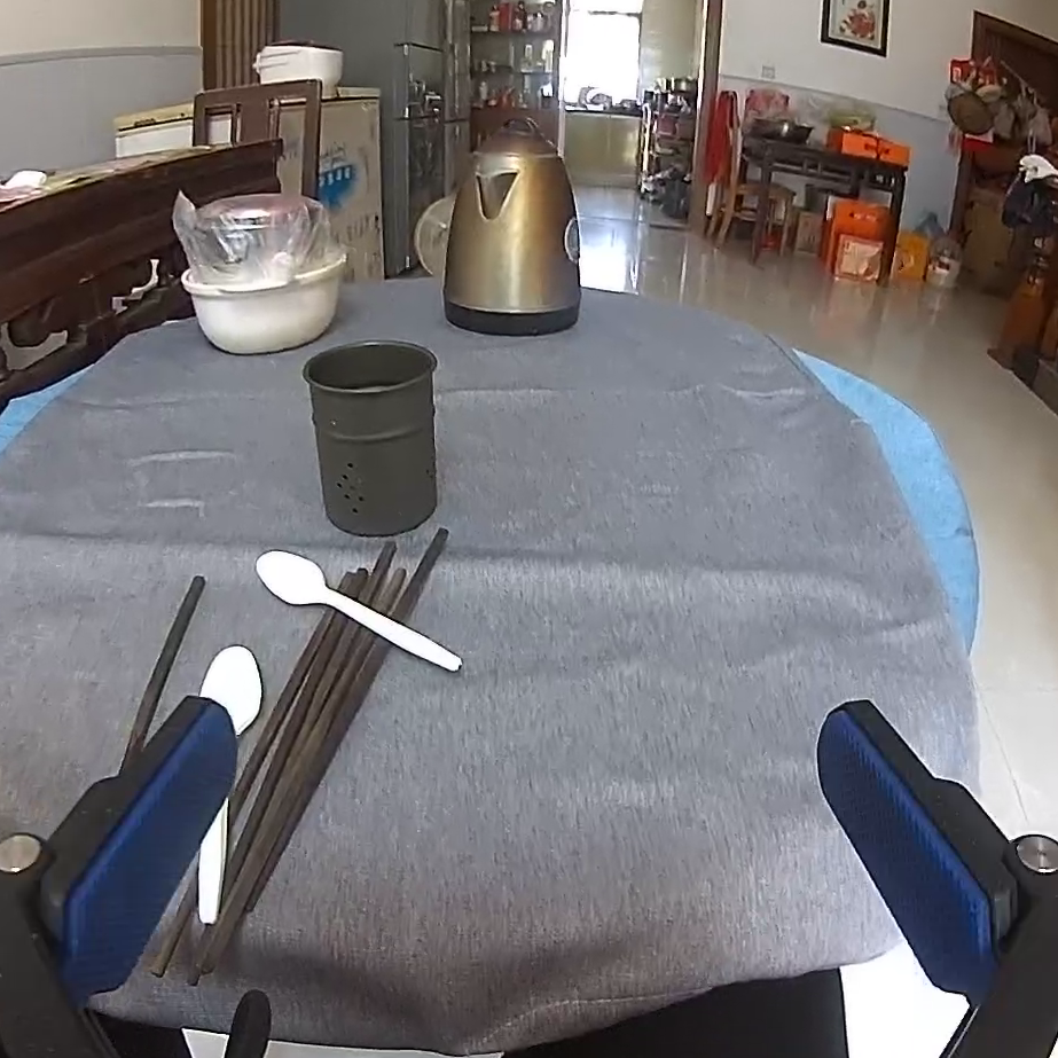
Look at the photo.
> Would recording the width of the dark metal utensil holder near 371,436 in place of the width of the brass-coloured kettle underestimate or overestimate the true width of the brass-coloured kettle?
Underestimate
> If held right in front of the wrist camera, which would block more of the view, the dark metal utensil holder near 371,436 or the brass-coloured kettle?
The brass-coloured kettle
